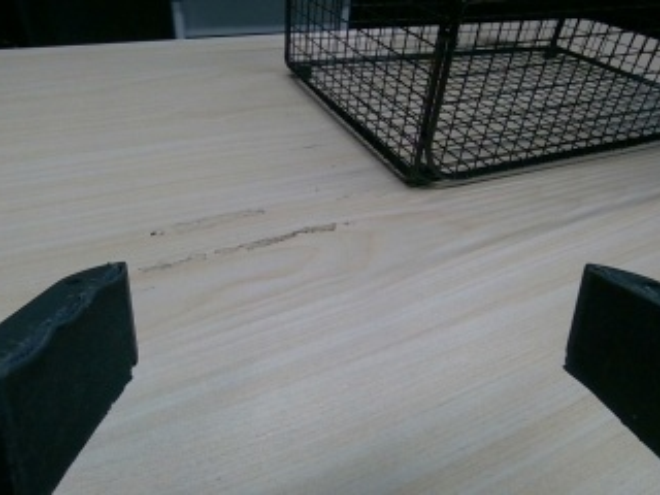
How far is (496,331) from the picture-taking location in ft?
0.594

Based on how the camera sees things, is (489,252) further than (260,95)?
No

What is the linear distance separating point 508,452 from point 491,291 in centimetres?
7.4

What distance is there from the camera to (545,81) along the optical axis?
42.3 cm

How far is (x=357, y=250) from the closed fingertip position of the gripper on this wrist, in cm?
10.1

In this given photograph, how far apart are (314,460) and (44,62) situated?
0.415 m

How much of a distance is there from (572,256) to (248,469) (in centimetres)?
18.1

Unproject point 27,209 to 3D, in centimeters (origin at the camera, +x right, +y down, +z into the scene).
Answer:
(-15.3, -1.9, 21.9)

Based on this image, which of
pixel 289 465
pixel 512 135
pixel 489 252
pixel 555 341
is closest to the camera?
pixel 289 465

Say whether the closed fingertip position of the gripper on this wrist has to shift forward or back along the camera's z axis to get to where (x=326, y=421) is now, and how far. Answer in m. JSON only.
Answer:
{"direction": "forward", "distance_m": 0.031}

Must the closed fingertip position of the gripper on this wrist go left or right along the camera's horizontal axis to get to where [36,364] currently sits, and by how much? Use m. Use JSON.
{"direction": "left", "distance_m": 0.042}

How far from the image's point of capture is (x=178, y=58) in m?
0.411

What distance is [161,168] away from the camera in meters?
0.258

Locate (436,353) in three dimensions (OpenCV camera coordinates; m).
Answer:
(0.040, 0.040, 0.170)

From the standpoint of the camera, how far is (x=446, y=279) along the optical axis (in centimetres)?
20.3

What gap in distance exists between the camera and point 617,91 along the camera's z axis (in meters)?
0.416

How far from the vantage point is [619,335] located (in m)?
0.074

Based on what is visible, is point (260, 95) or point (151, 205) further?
point (260, 95)

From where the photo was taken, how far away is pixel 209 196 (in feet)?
0.785

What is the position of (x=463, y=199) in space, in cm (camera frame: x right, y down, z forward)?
(7.5, -2.8, 25.7)

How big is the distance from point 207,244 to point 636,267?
0.675 ft

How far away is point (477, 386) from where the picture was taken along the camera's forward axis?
0.160m

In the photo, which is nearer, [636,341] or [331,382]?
[636,341]

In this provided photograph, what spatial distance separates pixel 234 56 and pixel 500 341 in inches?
14.43

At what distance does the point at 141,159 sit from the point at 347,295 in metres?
0.160

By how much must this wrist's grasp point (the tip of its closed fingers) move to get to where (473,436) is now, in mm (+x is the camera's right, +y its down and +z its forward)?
(41, 53, 32)

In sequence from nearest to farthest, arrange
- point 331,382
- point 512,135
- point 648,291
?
point 648,291 → point 331,382 → point 512,135
